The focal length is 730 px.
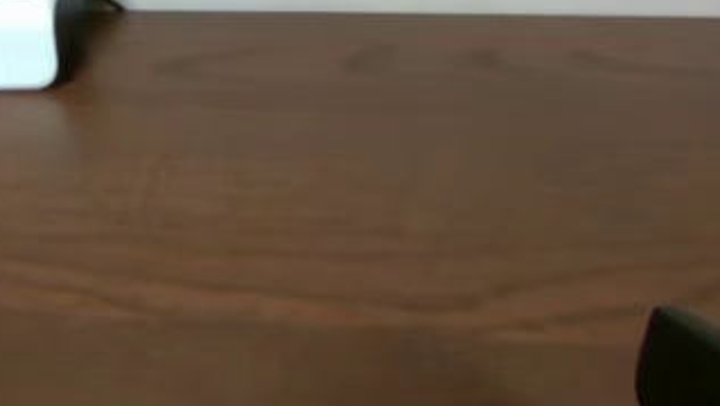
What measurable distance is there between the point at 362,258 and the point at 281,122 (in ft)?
0.43

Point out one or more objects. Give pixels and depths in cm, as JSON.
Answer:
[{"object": "scanner", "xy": [3, 7], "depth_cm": 44.1}]

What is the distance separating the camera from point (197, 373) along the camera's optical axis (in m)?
0.30

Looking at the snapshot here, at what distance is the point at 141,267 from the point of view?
0.35m

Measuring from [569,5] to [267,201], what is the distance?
33.9 centimetres

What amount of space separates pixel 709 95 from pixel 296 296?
325 mm

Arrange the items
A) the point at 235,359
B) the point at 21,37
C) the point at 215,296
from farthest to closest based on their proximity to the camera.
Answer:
the point at 21,37 > the point at 215,296 > the point at 235,359

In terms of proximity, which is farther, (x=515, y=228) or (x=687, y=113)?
(x=687, y=113)

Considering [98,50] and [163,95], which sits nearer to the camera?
[163,95]

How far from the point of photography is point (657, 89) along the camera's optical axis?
1.683 ft

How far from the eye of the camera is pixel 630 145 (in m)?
0.46

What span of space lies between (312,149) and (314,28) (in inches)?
6.90

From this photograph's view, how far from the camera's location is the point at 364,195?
401 millimetres

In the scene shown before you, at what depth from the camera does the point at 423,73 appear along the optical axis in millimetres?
518

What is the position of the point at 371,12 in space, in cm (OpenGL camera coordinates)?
(0.9, 15.7, -59.9)

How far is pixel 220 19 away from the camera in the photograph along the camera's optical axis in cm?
57.8

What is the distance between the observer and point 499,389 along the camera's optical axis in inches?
12.12

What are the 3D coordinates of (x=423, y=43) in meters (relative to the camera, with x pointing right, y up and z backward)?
(0.046, 0.120, -0.555)
